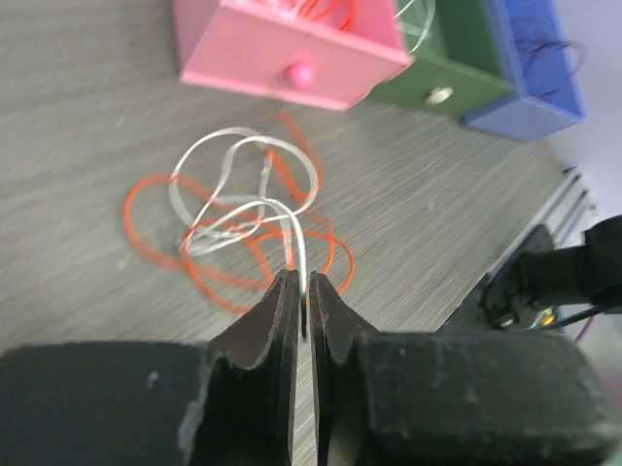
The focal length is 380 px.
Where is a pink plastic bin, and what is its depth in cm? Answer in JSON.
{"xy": [238, 46], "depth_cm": 22.9}
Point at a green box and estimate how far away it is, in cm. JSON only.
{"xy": [471, 60], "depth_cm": 43.0}
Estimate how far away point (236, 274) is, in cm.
24.4
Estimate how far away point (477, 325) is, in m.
0.380
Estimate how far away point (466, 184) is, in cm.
42.5
